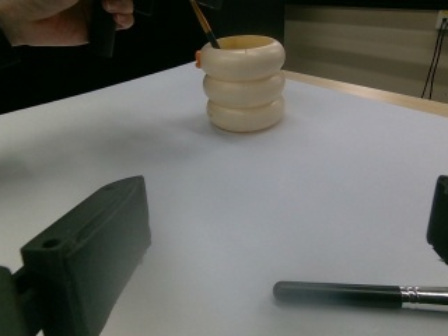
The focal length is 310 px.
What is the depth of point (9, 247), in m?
0.236
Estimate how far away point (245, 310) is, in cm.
18.4
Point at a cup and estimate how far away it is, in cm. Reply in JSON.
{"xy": [244, 79], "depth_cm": 33.6}
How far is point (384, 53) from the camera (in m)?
1.425
